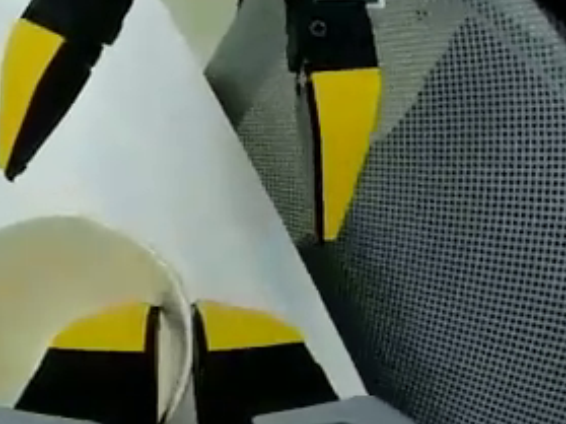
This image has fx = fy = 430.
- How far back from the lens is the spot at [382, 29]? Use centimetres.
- 25.2 cm
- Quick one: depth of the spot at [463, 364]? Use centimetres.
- 22.7 cm
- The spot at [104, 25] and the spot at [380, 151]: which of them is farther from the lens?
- the spot at [380, 151]
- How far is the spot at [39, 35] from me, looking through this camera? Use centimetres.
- 10.6 cm
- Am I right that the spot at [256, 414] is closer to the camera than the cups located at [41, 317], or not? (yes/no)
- yes
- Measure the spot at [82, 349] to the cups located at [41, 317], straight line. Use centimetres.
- 5.1 cm
